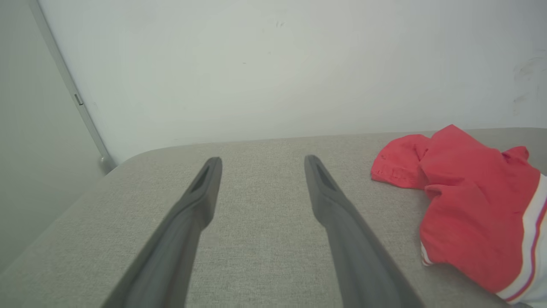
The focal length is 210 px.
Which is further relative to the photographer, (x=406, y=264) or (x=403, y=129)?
(x=403, y=129)

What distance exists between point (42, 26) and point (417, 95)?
111.5 centimetres

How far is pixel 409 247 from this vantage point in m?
0.22

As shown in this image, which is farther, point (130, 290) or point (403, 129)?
point (403, 129)

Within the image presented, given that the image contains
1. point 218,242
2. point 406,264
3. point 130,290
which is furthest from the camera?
point 218,242

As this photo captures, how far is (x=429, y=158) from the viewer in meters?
0.28

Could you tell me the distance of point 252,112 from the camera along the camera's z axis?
67.6 cm

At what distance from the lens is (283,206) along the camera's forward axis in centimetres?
29.3

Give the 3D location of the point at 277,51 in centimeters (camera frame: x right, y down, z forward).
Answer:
(2.0, -27.3, 58.8)

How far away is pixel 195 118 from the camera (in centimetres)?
69.4

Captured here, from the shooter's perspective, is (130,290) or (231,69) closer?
(130,290)

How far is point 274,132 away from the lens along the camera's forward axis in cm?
70.4

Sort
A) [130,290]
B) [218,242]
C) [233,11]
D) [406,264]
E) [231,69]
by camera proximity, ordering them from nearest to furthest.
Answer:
[130,290] < [406,264] < [218,242] < [233,11] < [231,69]

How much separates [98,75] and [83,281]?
2.127ft

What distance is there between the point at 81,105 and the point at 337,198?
0.90 m

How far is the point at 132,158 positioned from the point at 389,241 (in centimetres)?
56.4

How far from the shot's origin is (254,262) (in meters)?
0.23

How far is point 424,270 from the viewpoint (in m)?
0.20

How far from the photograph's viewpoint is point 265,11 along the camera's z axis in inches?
21.45

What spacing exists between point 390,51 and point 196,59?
55.7 centimetres

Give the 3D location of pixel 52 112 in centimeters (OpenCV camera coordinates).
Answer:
(-63.2, -10.3, 57.7)

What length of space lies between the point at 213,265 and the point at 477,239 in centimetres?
26.0

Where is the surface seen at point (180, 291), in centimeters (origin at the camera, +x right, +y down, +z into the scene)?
(-2.8, 4.4, 6.3)
